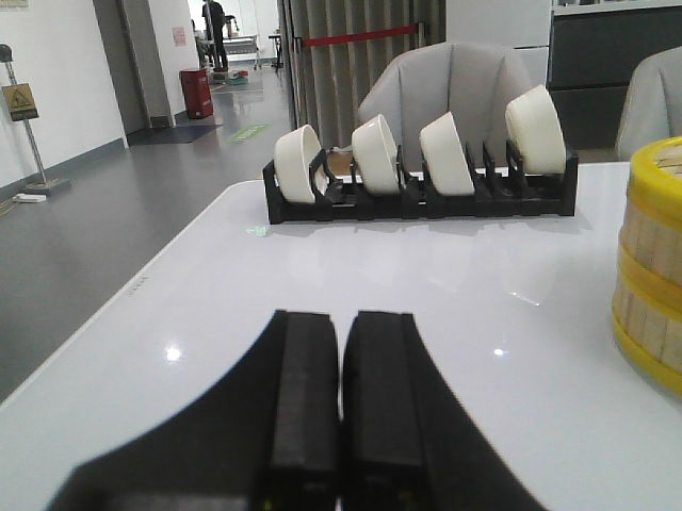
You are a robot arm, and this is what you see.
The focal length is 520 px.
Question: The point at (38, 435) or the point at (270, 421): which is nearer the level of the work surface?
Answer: the point at (38, 435)

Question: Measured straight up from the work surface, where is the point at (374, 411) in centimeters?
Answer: 20.3 cm

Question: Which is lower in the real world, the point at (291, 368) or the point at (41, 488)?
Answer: the point at (41, 488)

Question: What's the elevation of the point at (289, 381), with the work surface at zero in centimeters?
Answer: 20.4 cm

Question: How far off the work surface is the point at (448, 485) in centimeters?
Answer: 20.4 cm

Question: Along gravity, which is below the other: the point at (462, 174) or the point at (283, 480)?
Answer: the point at (462, 174)

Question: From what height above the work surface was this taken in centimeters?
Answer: 26.2 cm

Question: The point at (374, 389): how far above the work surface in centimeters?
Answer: 20.3 cm

